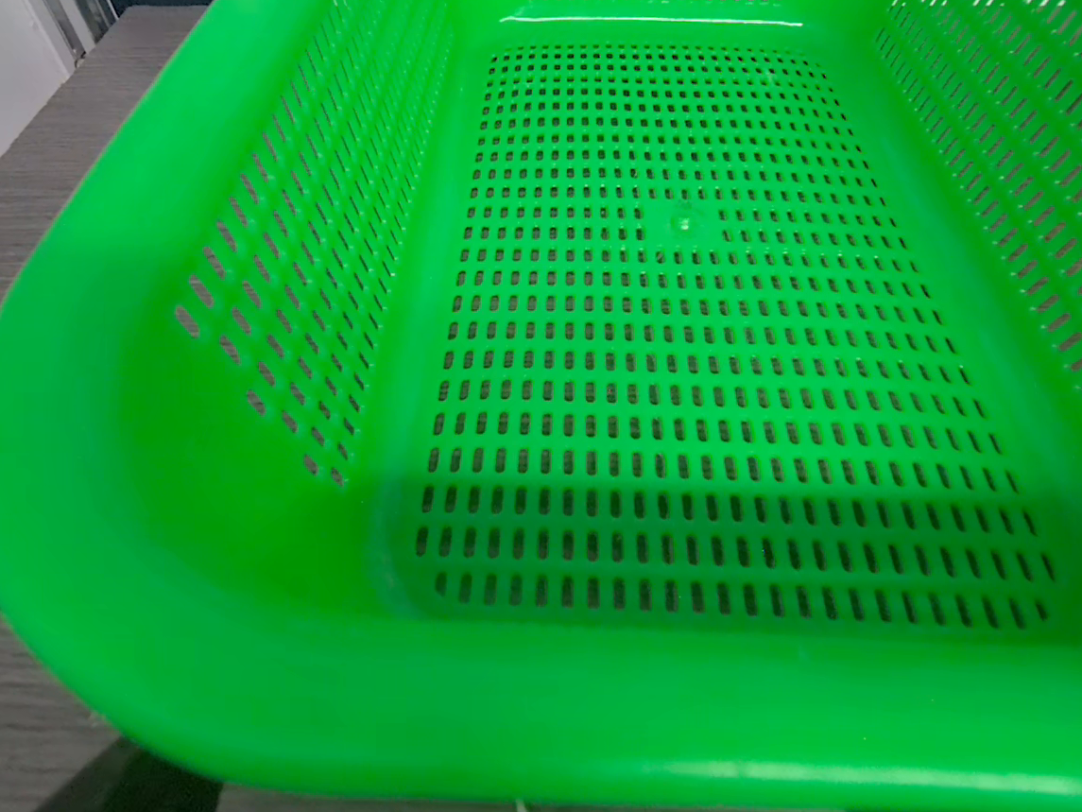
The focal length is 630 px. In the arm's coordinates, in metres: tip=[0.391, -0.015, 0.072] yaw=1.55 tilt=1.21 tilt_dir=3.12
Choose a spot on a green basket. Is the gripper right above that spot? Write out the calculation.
Green basket: at (695, 358)
Where the gripper would land: (515, 799)
Error right in the image ≈ 0.060 m
Error up in the image ≈ 0.113 m
Image right, in the arm's axes = (cos(yaw), sin(yaw)) = (cos(1.55), sin(1.55)) = (0.021, 1.000)
Image up, in the arm's axes = (-sin(yaw), cos(yaw)) = (-1.000, 0.021)
Move = error right × image right + error up × image up = 0.060 × (0.021, 1.000) + 0.113 × (-1.000, 0.021) = (-0.112, 0.062) m
New position = tip + move = (0.391, -0.015) + (-0.112, 0.062) = (0.279, 0.047) m
Length of the move = √((-0.112)² + 0.062²) = 0.128 m
Lined up (within 0.02 m)? 0.128 ≥ 0.02, so no
